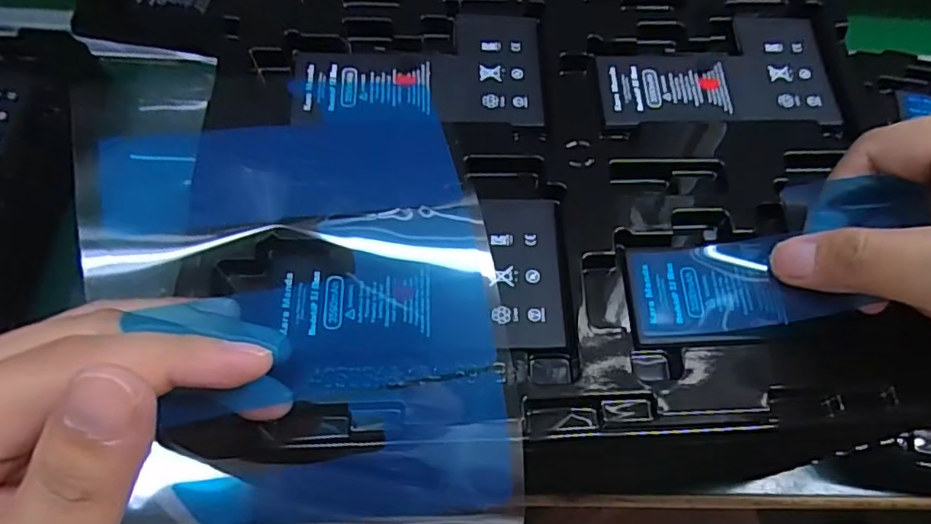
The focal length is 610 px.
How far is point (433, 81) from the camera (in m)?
0.25
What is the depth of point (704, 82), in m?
0.26
